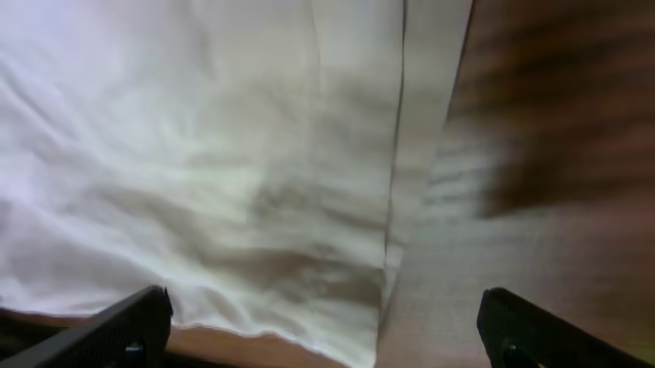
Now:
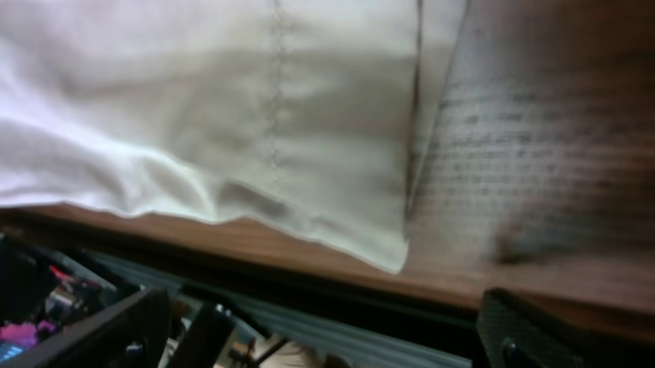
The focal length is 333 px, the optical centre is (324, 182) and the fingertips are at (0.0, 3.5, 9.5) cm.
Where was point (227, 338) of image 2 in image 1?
out of view
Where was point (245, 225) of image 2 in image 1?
[270, 340]
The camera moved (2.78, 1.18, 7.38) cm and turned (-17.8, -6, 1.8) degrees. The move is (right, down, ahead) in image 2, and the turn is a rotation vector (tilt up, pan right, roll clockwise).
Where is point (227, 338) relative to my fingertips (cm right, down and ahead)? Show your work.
In image 1: out of view, so can't triangulate
Depth ≈ 20.3 cm
Right of the camera = (x − centre x) × depth / focal length = (227 − 324) × 20.3 / 333 = -5.9 cm
Down from the camera = (y − centre y) × depth / focal length = (338 − 182) × 20.3 / 333 = 9.5 cm
From the fingertips = (right, down, depth) − fingertips = (-5.9, 9.5, 20.3) − (0.0, 3.5, 9.5) = (-5.9, 6.0, 10.8) cm
Between the fingers? no
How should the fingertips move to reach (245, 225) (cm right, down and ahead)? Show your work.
In image 1: (270, 340)
Lens distortion: small
Without the rotation = (270, 340) rotated by (17.8, 6, -1.8) degrees = (312, 226)
Shift in x = 312 − 245 = 67 px
Pixels from centre = 312 − 324 = -12 px
Depth = (focal length × move right − pixels from centre × move ahead) / shift = (333 × 2.78 − (-12) × 7.38) / 67 = (925.74 − (-88.56)) / 67 = 1014.3 / 67 = 15.1 cm
Right of the camera = (x − centre x) × depth / focal length = (245 − 324) × 15.1 / 333 = -3.6 cm
Down from the camera = (y − centre y) × depth / focal length = (225 − 182) × 15.1 / 333 = 1.9 cm
From the fingertips = (right, down, depth) − fingertips = (-3.6, 1.9, 15.1) − (0.0, 3.5, 9.5) = (-3.6, -1.6, 5.6) cm
Between the fingers? no
